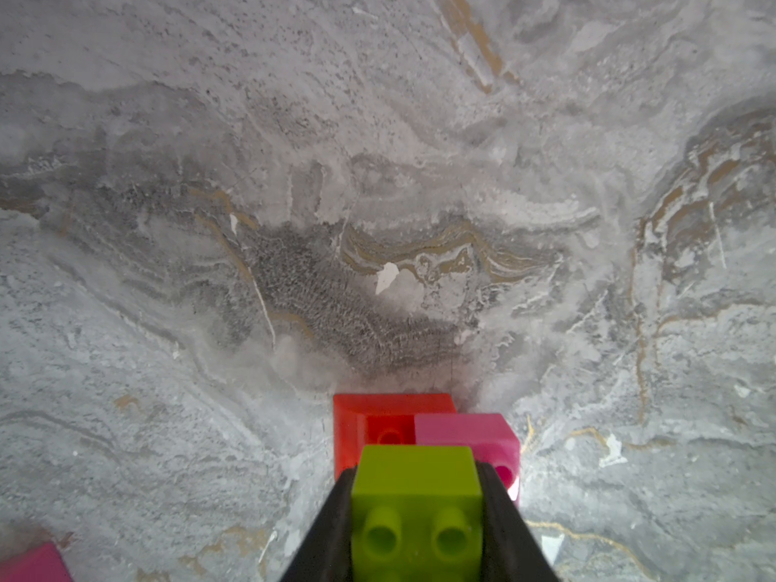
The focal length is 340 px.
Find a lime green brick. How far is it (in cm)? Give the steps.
Location: (416, 491)
Edges: (352, 513), (482, 513)
Apparent size = 482 - 352 = 130 px
Physical size ≈ 2.8 cm
Distance from the camera = focal length · physical size / apparent size = 340 · 2.8 / 130 = 7.3 cm
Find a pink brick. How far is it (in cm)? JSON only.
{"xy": [492, 443], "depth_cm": 9.9}
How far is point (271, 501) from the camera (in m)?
0.14
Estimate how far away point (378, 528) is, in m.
0.07
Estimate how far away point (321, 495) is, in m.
0.14
